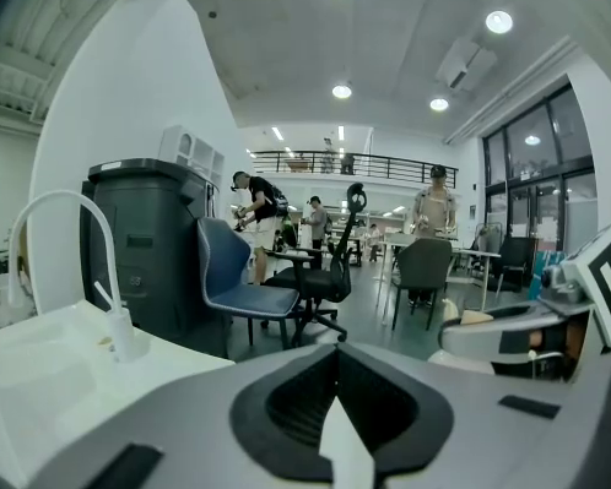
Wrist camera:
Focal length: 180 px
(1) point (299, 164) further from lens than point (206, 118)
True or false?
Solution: True
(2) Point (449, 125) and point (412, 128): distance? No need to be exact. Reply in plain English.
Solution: About 1.2 m, straight-line.
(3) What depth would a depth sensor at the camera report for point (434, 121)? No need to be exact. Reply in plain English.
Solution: 4.3 m or so.
